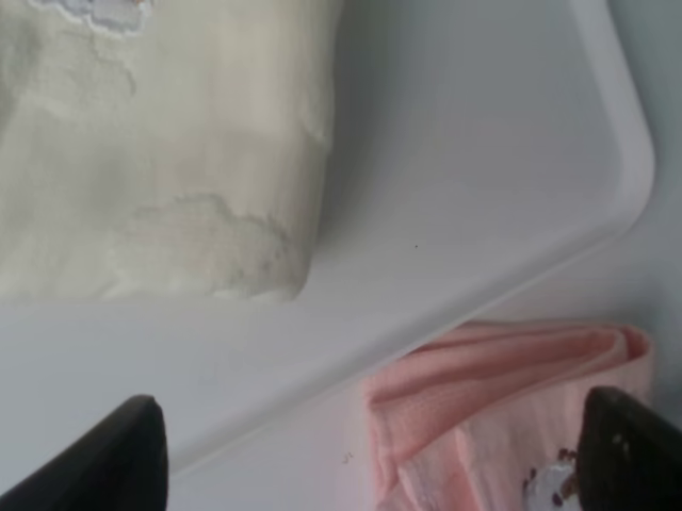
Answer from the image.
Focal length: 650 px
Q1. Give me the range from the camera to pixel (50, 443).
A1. Estimated at 23.5 cm.

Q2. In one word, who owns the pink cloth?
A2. Unknown

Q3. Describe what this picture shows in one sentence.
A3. A folded cream cloth rests on a white tray, with a folded pink cloth beside the tray and dark gripper fingers at the bottom corners.

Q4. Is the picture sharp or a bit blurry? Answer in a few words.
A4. A bit blurry

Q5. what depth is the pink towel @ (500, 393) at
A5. Close to 27.7 cm.

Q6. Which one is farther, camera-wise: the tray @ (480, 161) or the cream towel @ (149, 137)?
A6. The tray is further away.

